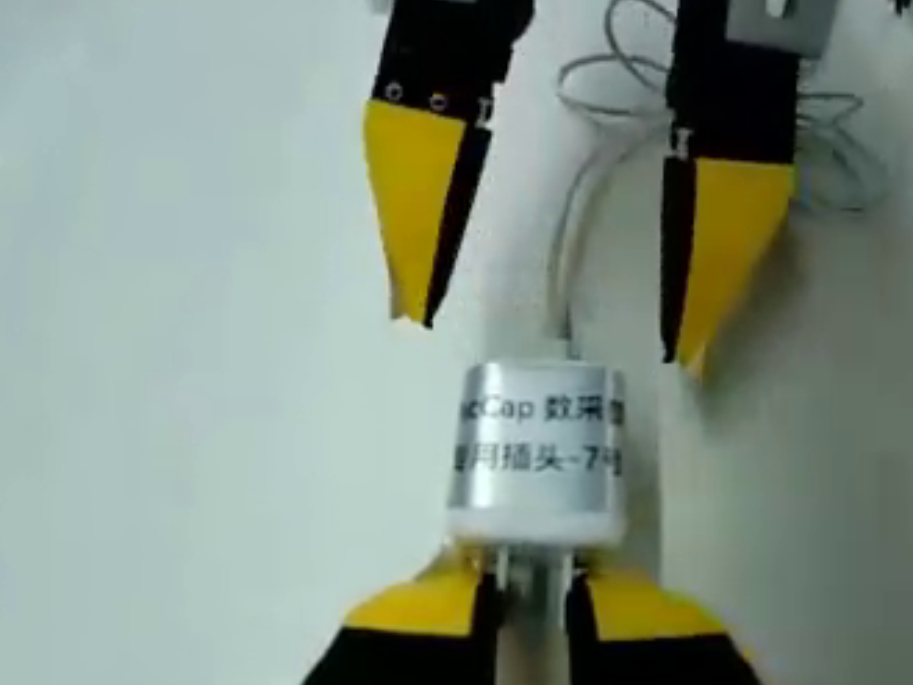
The small white charger adapter is approximately 0.031 m in width.
Comparing the small white charger adapter with the round white table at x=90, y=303, the object at greater depth is the round white table.
As the crow flies, the small white charger adapter at x=539, y=456 to the loose coil at x=614, y=90 is 0.176 m.
